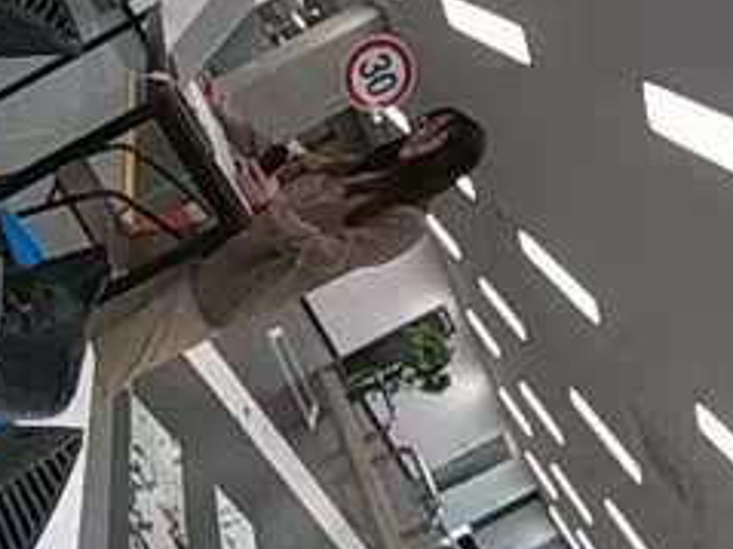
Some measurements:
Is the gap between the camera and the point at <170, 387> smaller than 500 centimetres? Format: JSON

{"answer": true}

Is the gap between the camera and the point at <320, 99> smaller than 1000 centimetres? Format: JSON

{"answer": true}

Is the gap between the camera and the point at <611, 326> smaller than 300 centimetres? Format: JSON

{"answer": false}

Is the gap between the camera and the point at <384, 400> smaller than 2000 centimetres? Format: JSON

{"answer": true}

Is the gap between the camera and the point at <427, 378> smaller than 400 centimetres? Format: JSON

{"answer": false}

